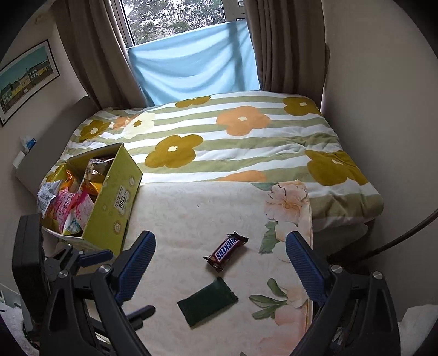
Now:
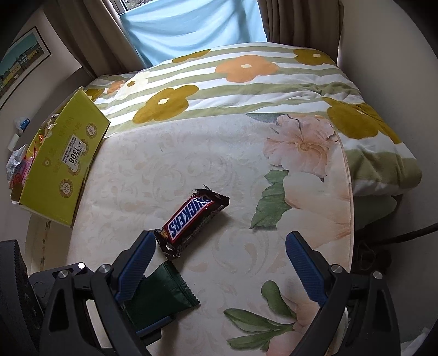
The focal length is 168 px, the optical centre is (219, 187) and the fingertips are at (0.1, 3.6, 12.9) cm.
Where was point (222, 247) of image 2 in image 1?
[245, 263]
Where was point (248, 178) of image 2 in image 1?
[256, 226]
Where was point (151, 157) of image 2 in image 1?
[190, 210]
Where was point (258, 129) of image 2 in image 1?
[260, 195]
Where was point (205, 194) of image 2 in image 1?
[234, 236]
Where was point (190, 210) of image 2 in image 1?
[228, 245]
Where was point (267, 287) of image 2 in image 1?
[270, 282]
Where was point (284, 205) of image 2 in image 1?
[275, 240]
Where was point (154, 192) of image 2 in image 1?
[198, 234]
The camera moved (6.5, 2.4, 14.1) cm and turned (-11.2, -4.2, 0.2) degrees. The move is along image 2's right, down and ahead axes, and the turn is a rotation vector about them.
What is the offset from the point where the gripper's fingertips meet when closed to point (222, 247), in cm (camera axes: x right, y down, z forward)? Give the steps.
Same point in image 1: (245, 263)
Lens distortion: too large to triangulate
Estimated depth ~ 15.0 cm
Right of the camera ~ 0.4 cm
Down from the camera ~ 5.7 cm
From the fingertips = (right, down, depth) - fingertips = (0.4, 5.7, 15.0) - (0.1, 3.6, 12.9) = (0.3, 2.1, 2.1) cm
Is that point where the fingertips would close? no
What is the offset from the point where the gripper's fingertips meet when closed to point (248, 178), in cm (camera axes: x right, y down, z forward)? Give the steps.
Same point in image 1: (256, 226)
Lens distortion: too large to triangulate
Estimated depth ~ 17.6 cm
Right of the camera ~ 3.2 cm
Down from the camera ~ -0.9 cm
From the fingertips = (right, down, depth) - fingertips = (3.2, -0.9, 17.6) - (0.1, 3.6, 12.9) = (3.1, -4.5, 4.7) cm
Is that point where the fingertips would close? no
